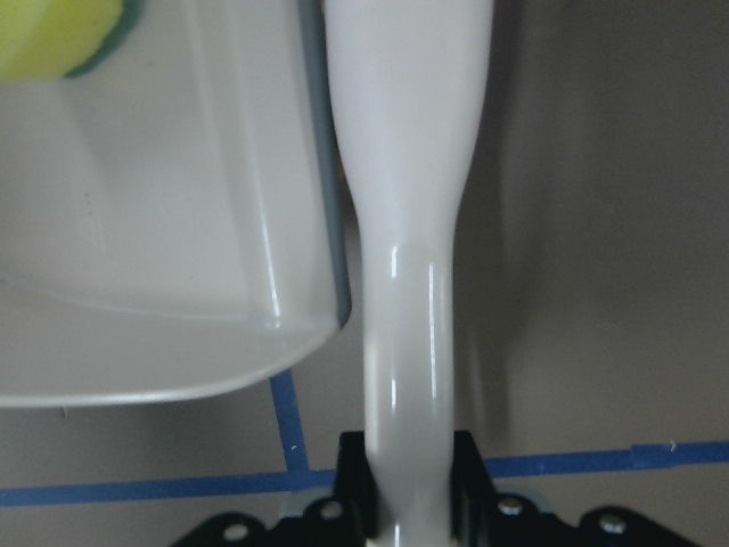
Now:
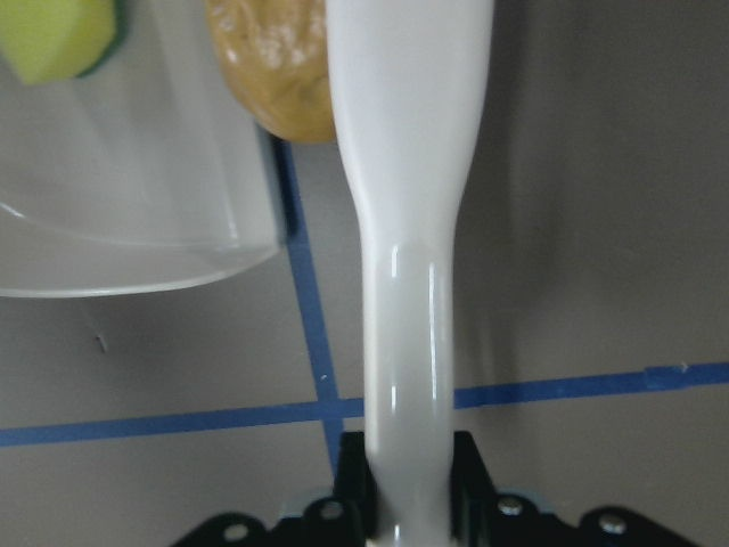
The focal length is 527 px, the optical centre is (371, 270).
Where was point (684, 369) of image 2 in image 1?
[672, 448]
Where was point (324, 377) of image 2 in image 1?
[294, 447]
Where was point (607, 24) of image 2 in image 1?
[591, 93]
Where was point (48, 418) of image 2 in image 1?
[6, 481]
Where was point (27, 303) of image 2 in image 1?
out of view
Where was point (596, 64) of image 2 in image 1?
[579, 133]
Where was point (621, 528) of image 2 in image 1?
on the gripper
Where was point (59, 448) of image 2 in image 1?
[18, 512]
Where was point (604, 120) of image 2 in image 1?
[587, 191]
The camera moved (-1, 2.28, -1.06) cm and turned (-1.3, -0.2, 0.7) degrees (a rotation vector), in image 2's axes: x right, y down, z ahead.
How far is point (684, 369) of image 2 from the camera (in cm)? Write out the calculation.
Match in image 1: (672, 448)
Lens distortion: small
Without the rotation = (672, 448) rotated by (1.3, 0.2, -0.7) degrees = (674, 431)
Parallax in y = 431 - 369 = 62 px
Pixels from centre = 431 - 270 = 161 px
Depth = (focal length * move down - pixels from centre * move ahead) / parallax = (527 * 2.28 - 161 * (-1.06)) / 62 = (1201.56 - (-170.66)) / 62 = 1372.22 / 62 = 22.1 cm
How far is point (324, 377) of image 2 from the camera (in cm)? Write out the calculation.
Match in image 1: (294, 447)
Lens distortion: small
Without the rotation = (294, 447) rotated by (1.3, 0.2, -0.7) degrees = (299, 435)
Parallax in y = 435 - 377 = 58 px
Pixels from centre = 435 - 270 = 165 px
Depth = (focal length * move down - pixels from centre * move ahead) / parallax = (527 * 2.28 - 165 * (-1.06)) / 58 = (1201.56 - (-174.9)) / 58 = 1376.46 / 58 = 23.7 cm
